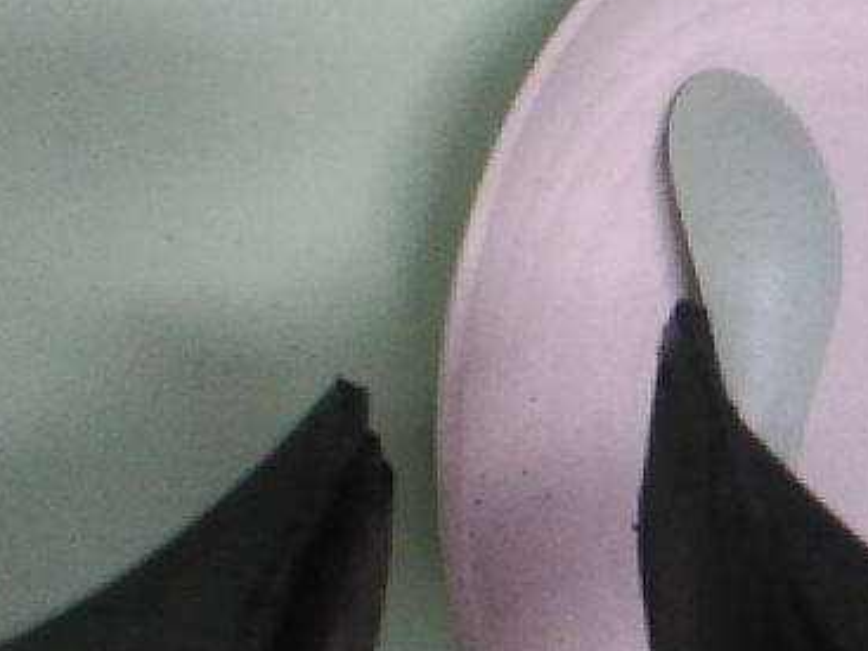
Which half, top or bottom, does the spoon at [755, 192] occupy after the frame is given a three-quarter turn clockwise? Top
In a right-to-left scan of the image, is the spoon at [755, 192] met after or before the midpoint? Before
